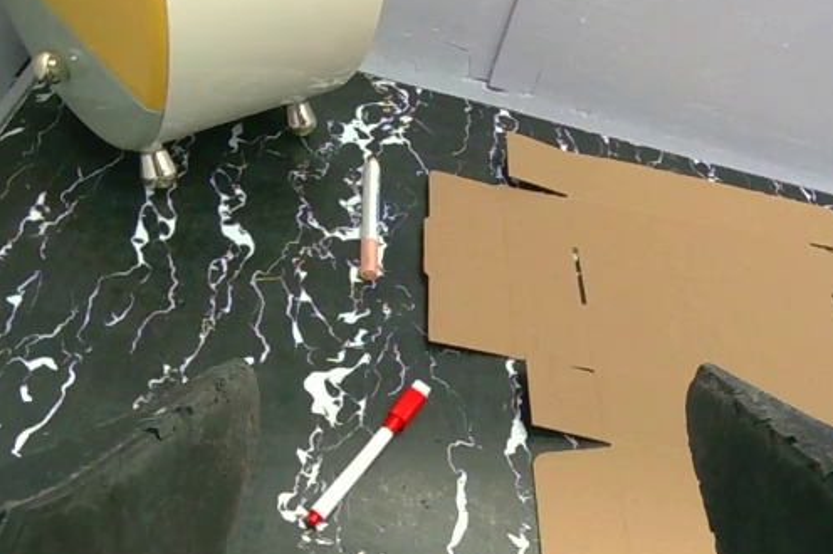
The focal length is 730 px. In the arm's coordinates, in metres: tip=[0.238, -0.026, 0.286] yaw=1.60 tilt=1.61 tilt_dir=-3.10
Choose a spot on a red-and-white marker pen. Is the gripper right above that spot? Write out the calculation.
Red-and-white marker pen: at (408, 402)
Where the gripper would land: below the image
Gap right in the image ≈ 0.034 m
Gap up in the image ≈ 0.162 m
Image right, in the arm's axes = (cos(yaw), sin(yaw)) = (cos(1.60), sin(1.60)) = (-0.029, 1.000)
Image up, in the arm's axes = (-sin(yaw), cos(yaw)) = (-1.000, -0.029)
Move = gap right × image right + gap up × image up = 0.034 × (-0.029, 1.000) + 0.162 × (-1.000, -0.029) = (-0.163, 0.029) m
New position = tip + move = (0.238, -0.026) + (-0.163, 0.029) = (0.075, 0.003) m
Length of the move = √((-0.163)² + 0.029²) = 0.166 m
Lined up (within 0.02 m)? 0.166 ≥ 0.02, so no
